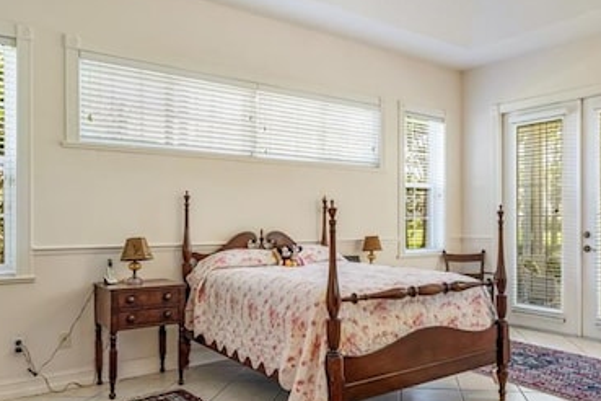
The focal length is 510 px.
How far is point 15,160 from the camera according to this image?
363 centimetres

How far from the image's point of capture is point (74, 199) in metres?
3.79

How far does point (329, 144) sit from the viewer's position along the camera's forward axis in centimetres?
505

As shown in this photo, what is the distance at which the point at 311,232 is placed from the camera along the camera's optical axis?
483 cm

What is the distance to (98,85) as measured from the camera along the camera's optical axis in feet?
13.0

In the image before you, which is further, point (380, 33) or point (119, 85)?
point (380, 33)

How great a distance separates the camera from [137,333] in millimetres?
4010

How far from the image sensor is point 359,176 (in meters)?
5.22

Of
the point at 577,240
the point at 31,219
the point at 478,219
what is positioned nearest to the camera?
the point at 31,219

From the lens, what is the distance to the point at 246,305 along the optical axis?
3.24 m

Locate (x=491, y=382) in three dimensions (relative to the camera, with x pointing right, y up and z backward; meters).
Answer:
(1.41, -1.34, -3.64)

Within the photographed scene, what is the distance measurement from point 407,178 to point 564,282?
195 cm

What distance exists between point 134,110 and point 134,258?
3.86ft

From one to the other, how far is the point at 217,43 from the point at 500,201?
3.44m

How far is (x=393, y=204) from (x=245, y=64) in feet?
6.92

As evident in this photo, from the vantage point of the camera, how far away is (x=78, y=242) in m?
3.79

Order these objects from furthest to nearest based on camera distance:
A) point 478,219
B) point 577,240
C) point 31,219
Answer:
point 478,219, point 577,240, point 31,219

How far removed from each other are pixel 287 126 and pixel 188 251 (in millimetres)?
1488

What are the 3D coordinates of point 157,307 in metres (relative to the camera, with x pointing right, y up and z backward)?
(-0.98, -0.74, -3.62)

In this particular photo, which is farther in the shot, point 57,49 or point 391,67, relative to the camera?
point 391,67

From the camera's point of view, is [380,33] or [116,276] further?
[380,33]

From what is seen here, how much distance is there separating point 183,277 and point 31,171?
50.9 inches

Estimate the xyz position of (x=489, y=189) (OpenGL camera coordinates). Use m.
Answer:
(2.17, 0.12, -5.74)
